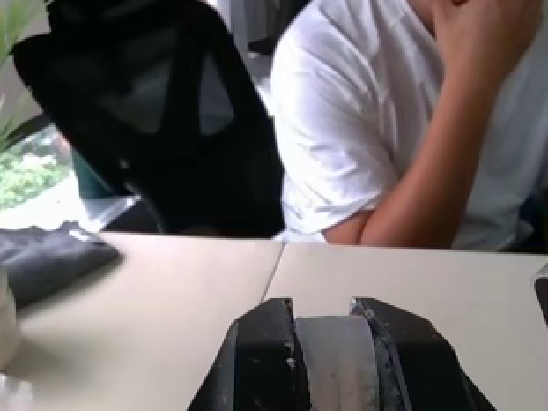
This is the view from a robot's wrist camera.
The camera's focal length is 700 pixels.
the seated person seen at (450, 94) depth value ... 79 cm
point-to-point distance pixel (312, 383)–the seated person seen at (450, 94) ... 75 cm
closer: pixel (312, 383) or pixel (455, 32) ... Pixel (312, 383)
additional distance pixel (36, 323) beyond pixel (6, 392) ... 17 cm
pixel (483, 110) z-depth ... 79 cm
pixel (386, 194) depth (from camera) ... 84 cm
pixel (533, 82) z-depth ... 91 cm
